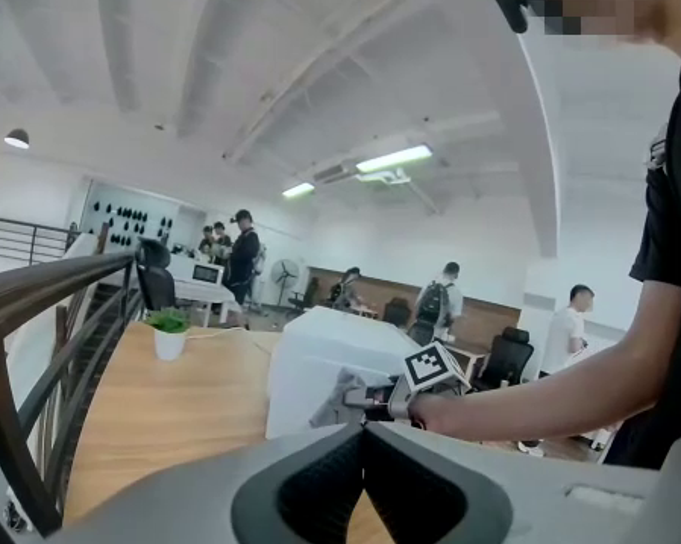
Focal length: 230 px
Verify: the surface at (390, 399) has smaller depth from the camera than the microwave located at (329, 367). Yes
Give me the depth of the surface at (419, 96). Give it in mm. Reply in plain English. The distance between the lens and the surface at (419, 96) is 2327 mm.
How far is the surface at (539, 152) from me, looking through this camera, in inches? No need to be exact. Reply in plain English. The z-distance from the camera to the surface at (539, 152) is 41 in.
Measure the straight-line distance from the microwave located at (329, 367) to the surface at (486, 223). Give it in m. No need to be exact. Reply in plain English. Taking depth into account, the microwave located at (329, 367) and the surface at (486, 223) are 3.80 m apart.
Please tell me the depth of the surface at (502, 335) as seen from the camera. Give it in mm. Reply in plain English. The surface at (502, 335) lies at roughly 2405 mm from the camera.
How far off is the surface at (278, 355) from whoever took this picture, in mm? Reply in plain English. Measured from the camera, the surface at (278, 355) is 405 mm away.
